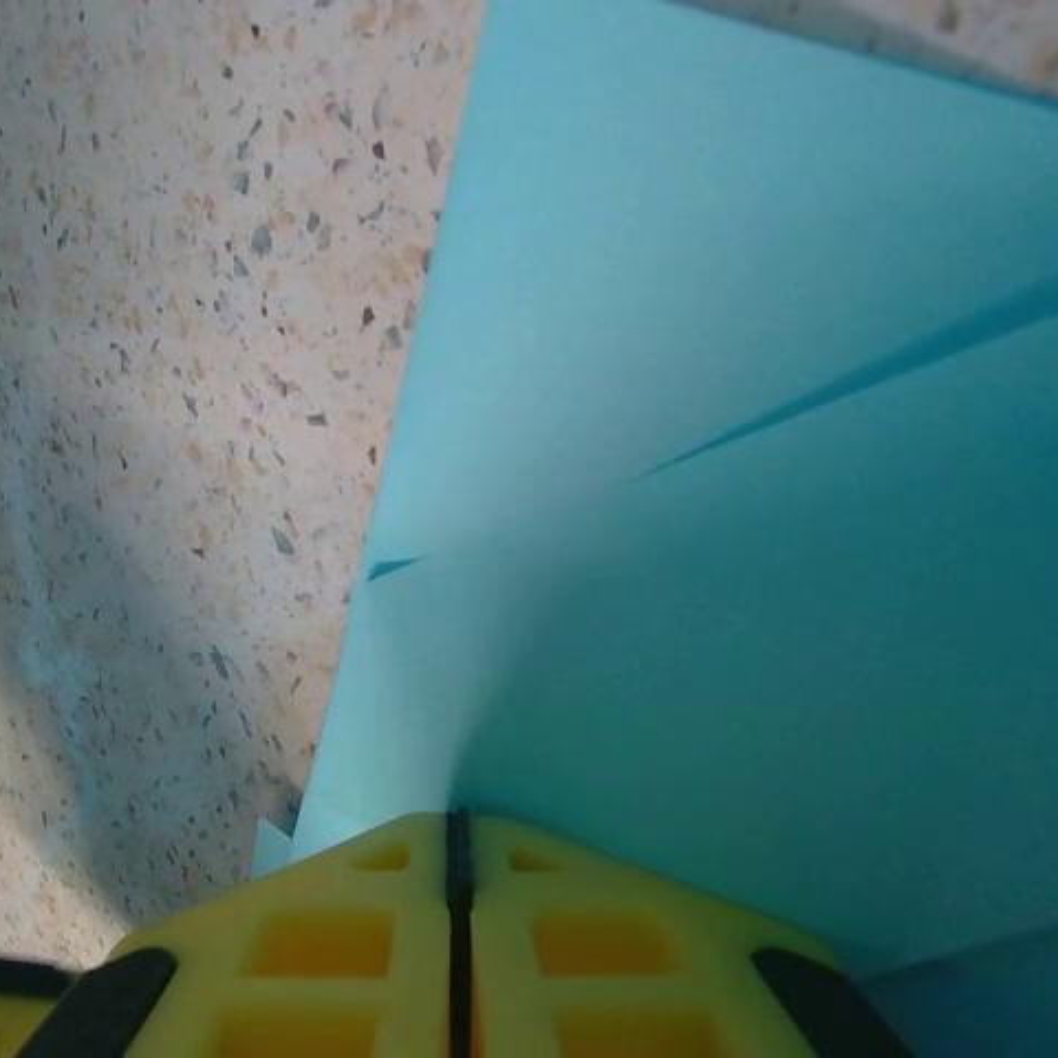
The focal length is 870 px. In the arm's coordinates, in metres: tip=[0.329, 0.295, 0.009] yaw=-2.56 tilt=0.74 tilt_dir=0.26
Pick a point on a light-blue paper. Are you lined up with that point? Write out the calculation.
Light-blue paper: at (757, 585)
Spot straight below the gripper: (469, 852)
Gap right in the picture ≈ 0.030 m
Gap up in the picture ≈ 0.037 m
Picture right, in the arm's axes = (cos(yaw), sin(yaw)) = (cos(-2.56), sin(-2.56)) = (-0.836, -0.549)
Picture up, in the arm's axes = (-sin(yaw), cos(yaw)) = (0.549, -0.836)
Move = gap right · picture right + gap up · picture up = 0.030 · (-0.836, -0.549) + 0.037 · (0.549, -0.836) = (-0.005, -0.047) m
Goal = tip + move = (0.329, 0.295) + (-0.005, -0.047) = (0.324, 0.248) m
Length of the move = √((-0.005)² + (-0.047)²) = 0.047 m
Lined up (within 0.02 m)? 0.047 ≥ 0.02, so no
